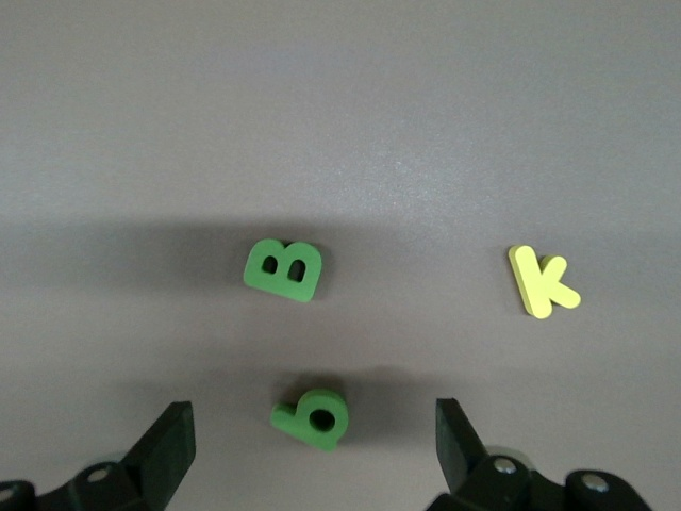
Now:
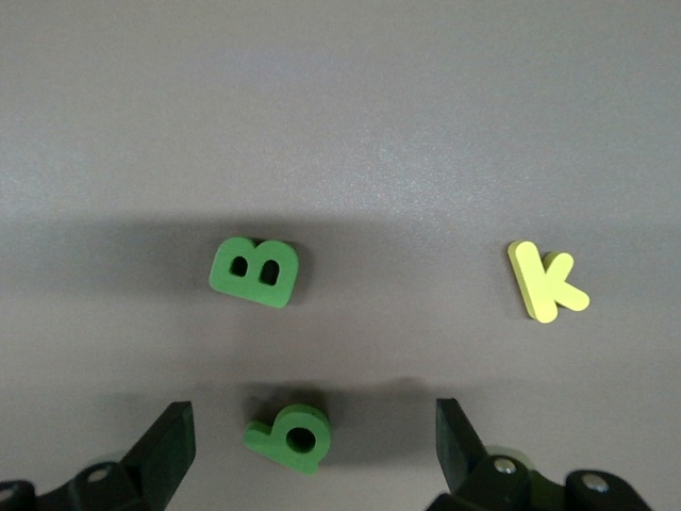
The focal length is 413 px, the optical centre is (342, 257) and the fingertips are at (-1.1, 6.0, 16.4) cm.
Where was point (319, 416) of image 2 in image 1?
[339, 400]
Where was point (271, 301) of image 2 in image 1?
[298, 296]
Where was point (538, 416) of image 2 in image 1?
[535, 404]
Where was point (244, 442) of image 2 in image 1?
[270, 421]
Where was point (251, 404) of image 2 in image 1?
[278, 387]
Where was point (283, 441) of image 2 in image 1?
[306, 421]
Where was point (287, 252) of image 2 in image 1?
[313, 253]
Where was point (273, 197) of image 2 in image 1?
[301, 203]
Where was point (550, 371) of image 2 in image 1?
[545, 362]
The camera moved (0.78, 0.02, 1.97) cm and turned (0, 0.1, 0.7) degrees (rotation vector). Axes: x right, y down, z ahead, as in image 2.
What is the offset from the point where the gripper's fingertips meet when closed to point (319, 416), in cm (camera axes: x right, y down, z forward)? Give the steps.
Match in image 1: (339, 400)
Lens distortion: small
Corrected for the turn = (339, 400) rotated by (0, -0.1, -0.7) degrees = (340, 400)
Parallax in x = 340 - 319 = 21 px
Pixels from centre = 340 - 342 = -2 px
Depth = (focal length × move right - pixels from centre × move ahead) / parallax = (413 × 0.78 - (-2) × 1.97) / 21 = (322.14 - (-3.94)) / 21 = 326.08 / 21 = 15.5 cm
Right of the camera = (x - centre x) × depth / focal length = (319 - 342) × 15.5 / 413 = -0.9 cm
Down from the camera = (y - centre y) × depth / focal length = (416 - 257) × 15.5 / 413 = 6.0 cm
Offset = (right, down, depth) - fingertips = (-0.9, 6.0, 15.5) - (-1.1, 6.0, 16.4) = (0.2, 0.0, -0.9) cm
Between the fingers? yes
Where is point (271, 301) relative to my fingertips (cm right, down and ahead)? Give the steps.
Match in image 1: (298, 296)
Lens distortion: small
Corrected for the turn = (298, 296) rotated by (0, -0.1, -0.7) degrees = (298, 297)
Parallax in x = 298 - 271 = 27 px
Pixels from centre = 298 - 342 = -44 px
Depth = (focal length × move right - pixels from centre × move ahead) / parallax = (413 × 0.78 - (-44) × 1.97) / 27 = (322.14 - (-86.68)) / 27 = 408.82 / 27 = 15.1 cm
Right of the camera = (x - centre x) × depth / focal length = (271 - 342) × 15.1 / 413 = -2.6 cm
Down from the camera = (y - centre y) × depth / focal length = (301 - 257) × 15.1 / 413 = 1.6 cm
Offset = (right, down, depth) - fingertips = (-2.6, 1.6, 15.1) - (-1.1, 6.0, 16.4) = (-1.5, -4.4, -1.3) cm
Between the fingers? no
